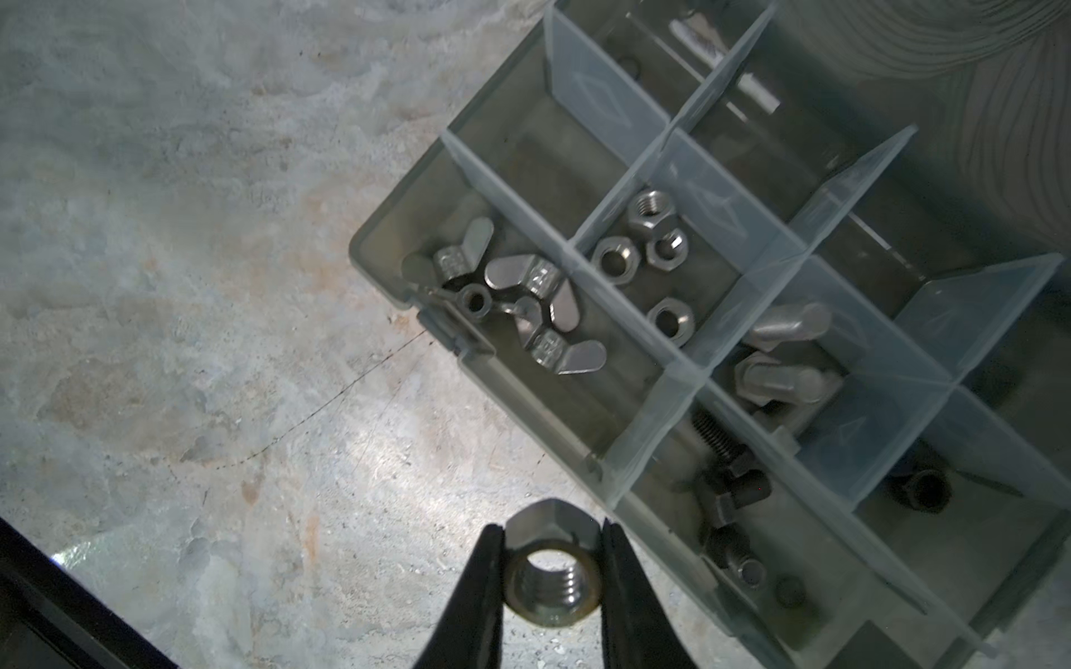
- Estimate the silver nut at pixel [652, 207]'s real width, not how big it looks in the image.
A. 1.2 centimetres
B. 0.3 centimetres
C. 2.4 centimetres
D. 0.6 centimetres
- C
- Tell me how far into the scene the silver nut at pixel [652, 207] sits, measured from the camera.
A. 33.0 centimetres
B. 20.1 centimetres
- B
